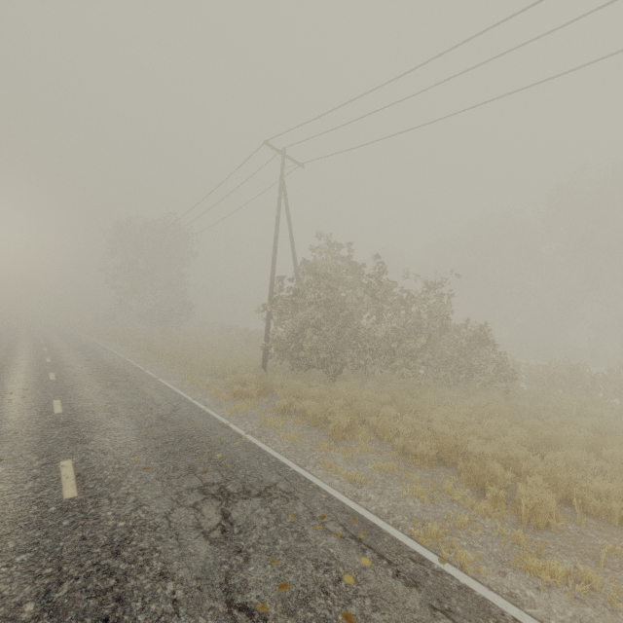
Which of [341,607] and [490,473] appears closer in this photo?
[341,607]

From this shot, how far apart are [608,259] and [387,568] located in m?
32.2

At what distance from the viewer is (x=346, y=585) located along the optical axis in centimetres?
359

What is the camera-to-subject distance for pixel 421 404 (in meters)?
11.1

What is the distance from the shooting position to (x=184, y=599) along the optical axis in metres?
3.28

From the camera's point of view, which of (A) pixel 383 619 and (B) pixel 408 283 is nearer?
(A) pixel 383 619

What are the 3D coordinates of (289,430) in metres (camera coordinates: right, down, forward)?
(-0.62, 3.39, 8.85)

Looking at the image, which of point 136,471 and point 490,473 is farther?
point 490,473

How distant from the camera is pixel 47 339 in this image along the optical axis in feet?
85.9

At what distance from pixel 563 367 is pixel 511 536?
50.2 ft

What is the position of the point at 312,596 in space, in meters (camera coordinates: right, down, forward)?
(0.02, 3.12, 3.41)

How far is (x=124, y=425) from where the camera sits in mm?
7977

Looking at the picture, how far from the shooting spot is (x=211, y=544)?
407 centimetres

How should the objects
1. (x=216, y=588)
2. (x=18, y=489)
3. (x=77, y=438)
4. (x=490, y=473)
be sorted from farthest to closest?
(x=77, y=438)
(x=490, y=473)
(x=18, y=489)
(x=216, y=588)

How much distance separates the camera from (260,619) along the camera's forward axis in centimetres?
311

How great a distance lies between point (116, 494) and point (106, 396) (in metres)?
6.56

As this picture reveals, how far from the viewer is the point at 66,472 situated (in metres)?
5.62

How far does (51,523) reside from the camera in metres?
4.32

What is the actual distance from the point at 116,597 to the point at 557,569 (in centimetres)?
532

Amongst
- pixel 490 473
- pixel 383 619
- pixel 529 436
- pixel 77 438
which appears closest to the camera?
pixel 383 619

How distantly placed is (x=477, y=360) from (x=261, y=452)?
11.4 m
